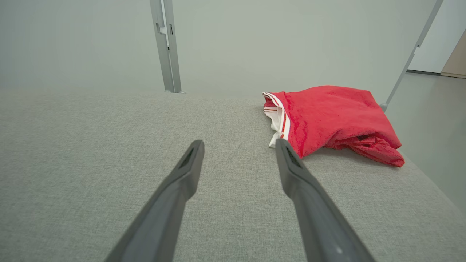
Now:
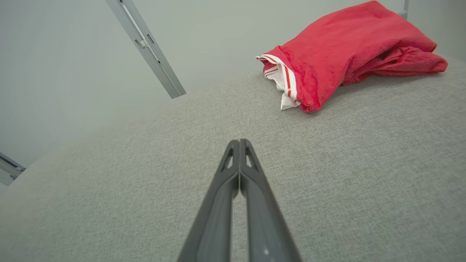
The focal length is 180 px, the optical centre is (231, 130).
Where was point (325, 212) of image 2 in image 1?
[280, 248]
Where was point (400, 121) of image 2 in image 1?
[357, 194]
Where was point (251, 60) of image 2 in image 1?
[251, 89]
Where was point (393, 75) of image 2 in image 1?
[363, 155]
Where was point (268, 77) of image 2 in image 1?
[266, 113]
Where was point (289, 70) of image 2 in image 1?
[286, 116]
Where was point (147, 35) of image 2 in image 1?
[169, 24]
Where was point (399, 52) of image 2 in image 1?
[374, 140]
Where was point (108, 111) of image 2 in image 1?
[95, 73]
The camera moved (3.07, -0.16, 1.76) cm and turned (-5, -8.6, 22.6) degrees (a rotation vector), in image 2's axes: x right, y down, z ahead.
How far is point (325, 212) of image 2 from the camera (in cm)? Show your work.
In image 1: (280, 248)
Lens distortion: small
Without the rotation = (280, 248) rotated by (5, 8.6, -22.6) degrees = (347, 201)
Shift in x = 347 − 325 = 22 px
Pixels from centre = 347 − 231 = 116 px
Depth = (focal length × move right − pixels from centre × move ahead) / shift = (180 × 3.07 − 116 × 1.76) / 22 = (552.6 − 204.16) / 22 = 348.44 / 22 = 15.8 cm
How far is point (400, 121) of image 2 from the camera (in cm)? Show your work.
In image 1: (357, 194)
Lens distortion: too large to triangulate
Estimated depth ≈ 18.6 cm
